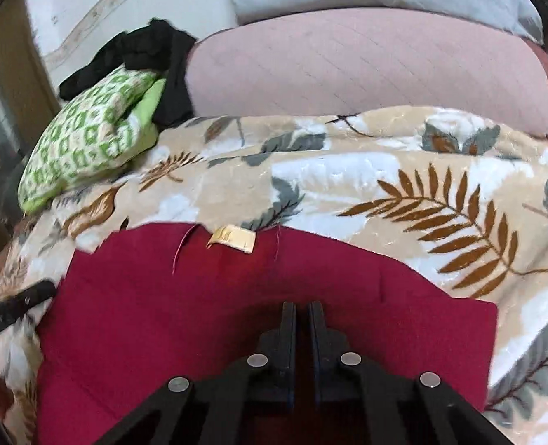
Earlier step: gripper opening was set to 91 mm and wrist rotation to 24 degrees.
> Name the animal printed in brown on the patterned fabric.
It's a leafy frond, not an animal.
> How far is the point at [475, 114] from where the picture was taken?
243mm
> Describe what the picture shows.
A dark red garment is spread out on leaf-patterned fabric, with other cloth items behind it and black gripper parts in the foreground.
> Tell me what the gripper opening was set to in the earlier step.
The gripper opening was set to 91 mm.
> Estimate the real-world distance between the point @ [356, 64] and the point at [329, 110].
81mm
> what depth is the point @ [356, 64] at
291mm
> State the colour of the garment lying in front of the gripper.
Dark red.
